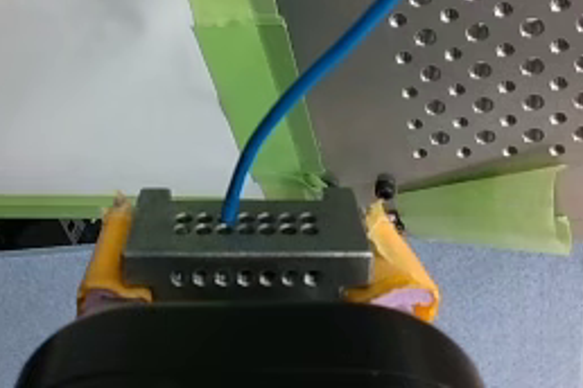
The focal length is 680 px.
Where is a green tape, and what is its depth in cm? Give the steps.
Pixel: (491, 213)
Edge pixels: (408, 229), (551, 211)
Apparent span = sqrt((551 - 408)^2 + (229 - 211)^2) = 144 px
True span: about 7.3 cm
Depth = focal length * true span / apparent span = 680 * 7.3 / 144 = 34.5 cm
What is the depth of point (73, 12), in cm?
33.0
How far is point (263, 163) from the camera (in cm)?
37.4
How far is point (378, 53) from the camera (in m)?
0.300
